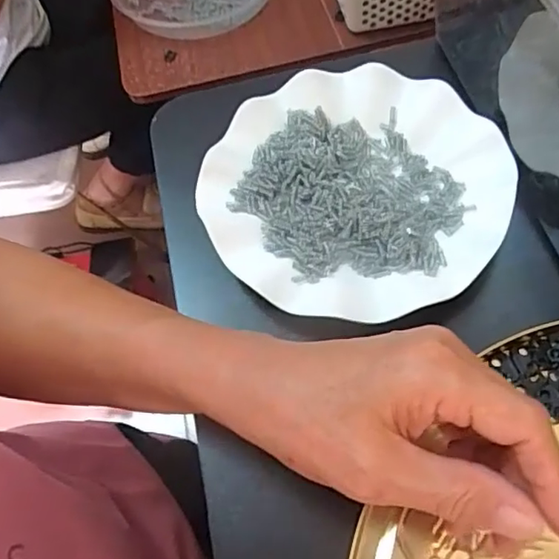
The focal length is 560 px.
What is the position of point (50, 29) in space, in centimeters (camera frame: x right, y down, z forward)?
(-36.8, -41.0, 93.7)

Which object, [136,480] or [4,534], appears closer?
[4,534]

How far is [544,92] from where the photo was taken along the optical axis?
349mm

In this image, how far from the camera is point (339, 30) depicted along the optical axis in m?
0.756

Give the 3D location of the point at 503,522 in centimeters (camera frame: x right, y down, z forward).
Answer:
(8.2, 8.7, 20.1)

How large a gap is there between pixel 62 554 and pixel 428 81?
1.093 ft

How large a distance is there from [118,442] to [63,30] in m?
0.731

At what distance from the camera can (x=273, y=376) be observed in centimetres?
23.0

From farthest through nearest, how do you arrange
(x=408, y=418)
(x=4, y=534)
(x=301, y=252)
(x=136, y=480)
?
(x=136, y=480)
(x=301, y=252)
(x=4, y=534)
(x=408, y=418)

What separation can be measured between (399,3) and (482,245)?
1.663ft

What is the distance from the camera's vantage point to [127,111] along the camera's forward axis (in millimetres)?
923

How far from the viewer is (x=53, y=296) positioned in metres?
0.305

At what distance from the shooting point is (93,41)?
879 mm

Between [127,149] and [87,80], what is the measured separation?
126 millimetres

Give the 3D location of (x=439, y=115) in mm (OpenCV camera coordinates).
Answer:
(107, -110, 359)

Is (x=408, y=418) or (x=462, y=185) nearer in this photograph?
(x=408, y=418)

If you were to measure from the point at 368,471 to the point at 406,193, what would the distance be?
0.645 ft

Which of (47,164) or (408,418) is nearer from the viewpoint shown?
(408,418)

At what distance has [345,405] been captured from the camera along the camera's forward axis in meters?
0.207

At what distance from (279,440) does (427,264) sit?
14.5cm

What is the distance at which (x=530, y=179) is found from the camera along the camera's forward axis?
326 millimetres

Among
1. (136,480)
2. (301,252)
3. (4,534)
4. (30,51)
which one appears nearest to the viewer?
(4,534)

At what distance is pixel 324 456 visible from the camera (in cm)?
20.8
